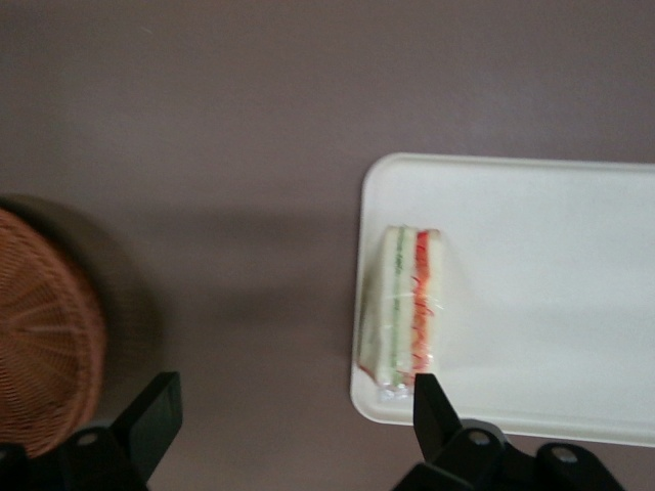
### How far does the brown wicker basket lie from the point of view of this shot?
40.8 cm

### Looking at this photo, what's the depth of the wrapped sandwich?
34.7 cm

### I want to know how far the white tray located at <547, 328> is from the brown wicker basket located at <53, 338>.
49.5 cm

